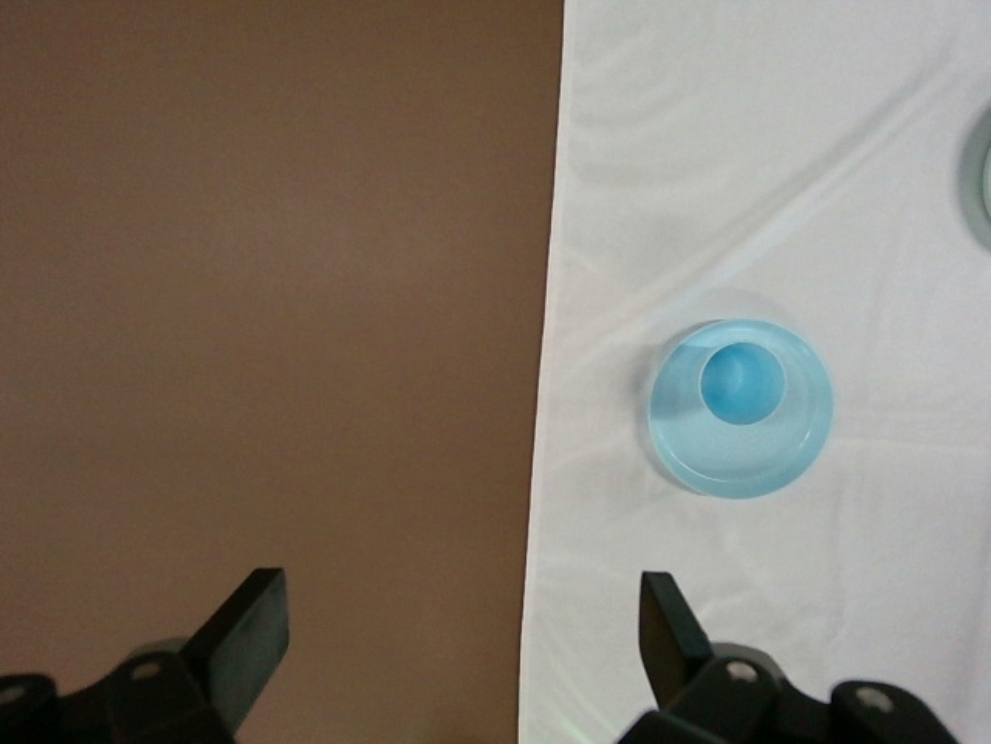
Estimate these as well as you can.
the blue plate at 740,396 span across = 0.184 meters
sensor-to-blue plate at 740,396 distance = 0.593 meters
